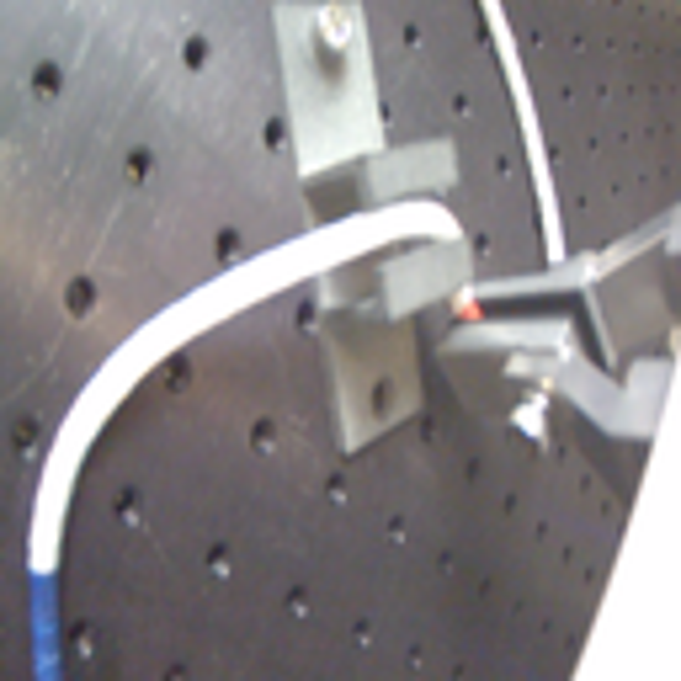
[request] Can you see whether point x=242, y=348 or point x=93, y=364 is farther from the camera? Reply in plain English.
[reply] Point x=242, y=348 sits farther back.
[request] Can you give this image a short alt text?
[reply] A white and blue cable bends through a grey clip mounted on a dark perforated board.
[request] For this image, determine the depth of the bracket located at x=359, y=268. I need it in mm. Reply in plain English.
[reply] About 144 mm.
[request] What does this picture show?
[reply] A thick white cable with a blue section at its lower end curves through a grey clip on a dark board full of holes, with dark grey hardware and another white cable to the right.
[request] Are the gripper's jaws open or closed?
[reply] It's hard to tell, because the gripper's jaws can't be clearly made out in this view.
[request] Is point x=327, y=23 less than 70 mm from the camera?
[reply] no
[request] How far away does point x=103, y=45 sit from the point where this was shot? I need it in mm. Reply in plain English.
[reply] Roughly 106 mm.
